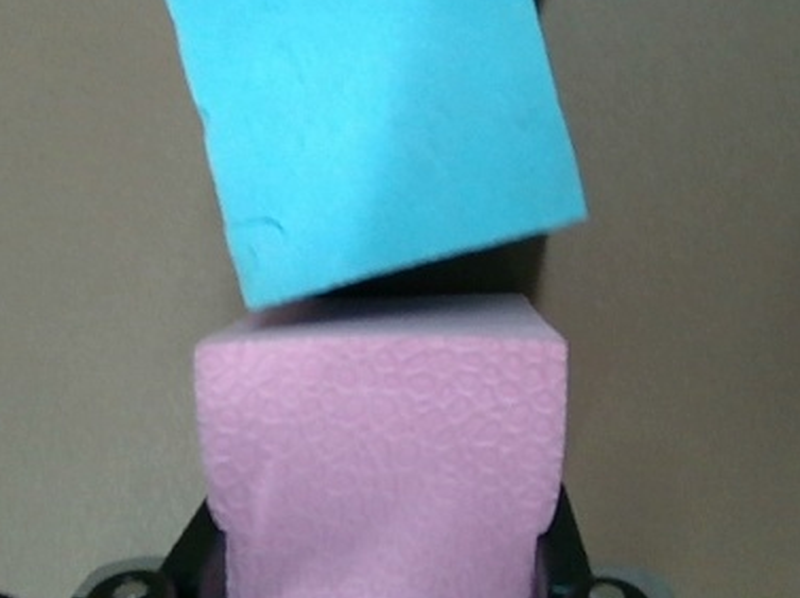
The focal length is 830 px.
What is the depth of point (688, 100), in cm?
19.0
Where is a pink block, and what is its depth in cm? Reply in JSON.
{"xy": [383, 505], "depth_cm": 13.1}
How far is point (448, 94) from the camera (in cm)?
13.3
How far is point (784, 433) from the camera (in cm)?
19.3
